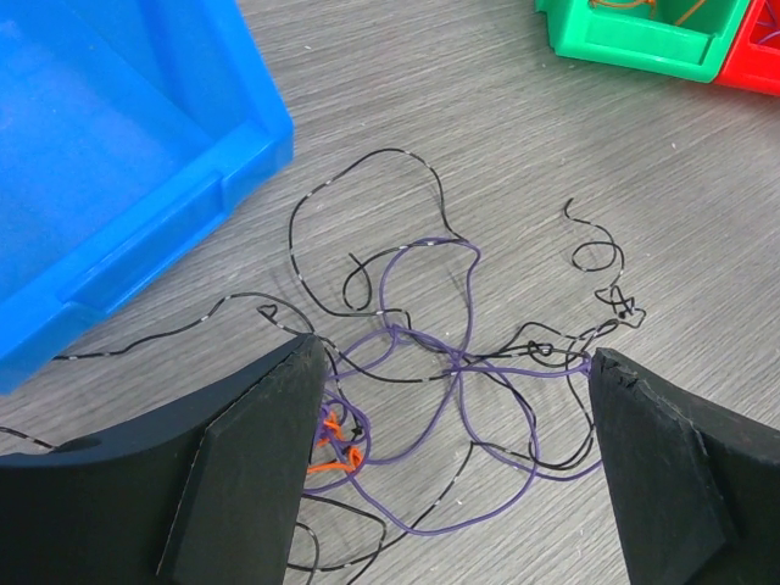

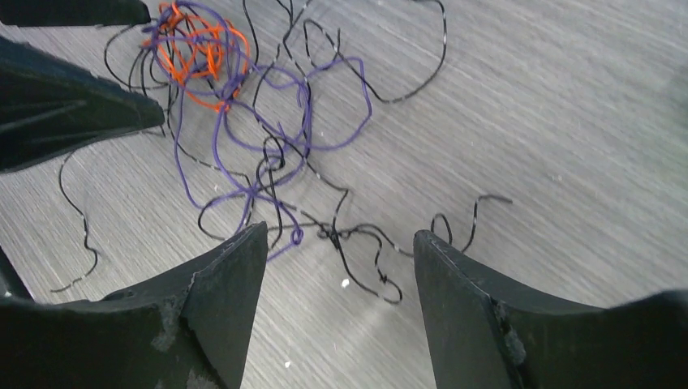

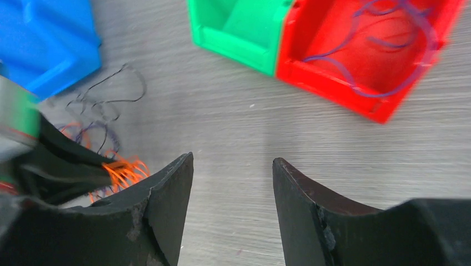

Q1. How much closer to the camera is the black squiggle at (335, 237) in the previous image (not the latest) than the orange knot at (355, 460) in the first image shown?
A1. 3.4 centimeters

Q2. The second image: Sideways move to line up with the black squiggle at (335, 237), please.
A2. left by 0.4 centimeters

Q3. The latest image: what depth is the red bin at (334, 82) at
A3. 22.8 centimeters

